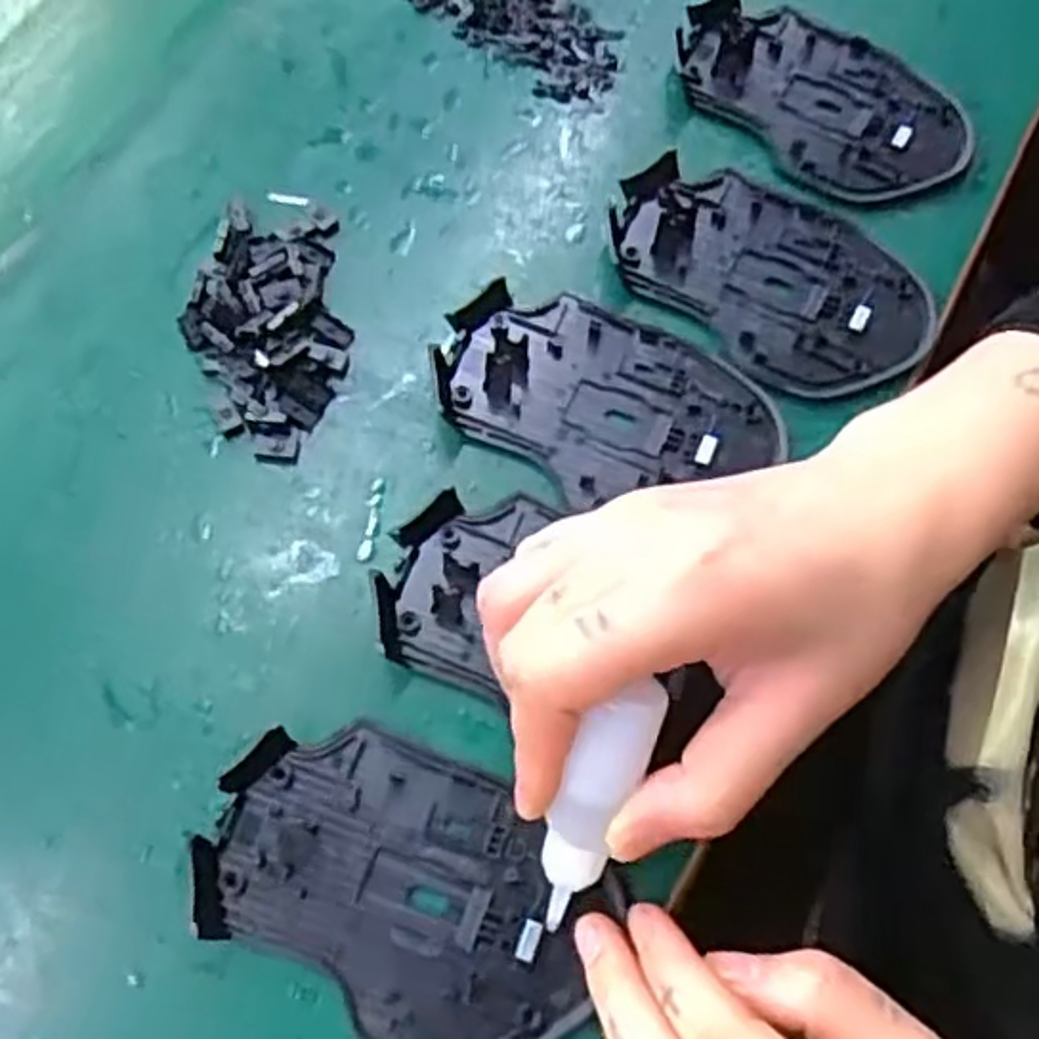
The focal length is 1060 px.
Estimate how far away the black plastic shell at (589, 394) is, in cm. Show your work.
Edge pixels: (452, 312), (763, 467)
Physical size ~ 11.6 cm
Size in pixels = sqrt((763 - 452)**2 + (467 - 312)**2) = 347 px
Distance from the camera = focal length * physical size / size in pixels = 1060 * 11.6 / 347 = 35.4 cm
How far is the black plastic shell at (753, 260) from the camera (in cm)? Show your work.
Edge pixels: (631, 177), (907, 371)
Physical size ~ 12.0 cm
Size in pixels = sqrt((907 - 631)**2 + (371 - 177)**2) = 337 px
Distance from the camera = focal length * physical size / size in pixels = 1060 * 12.0 / 337 = 37.7 cm
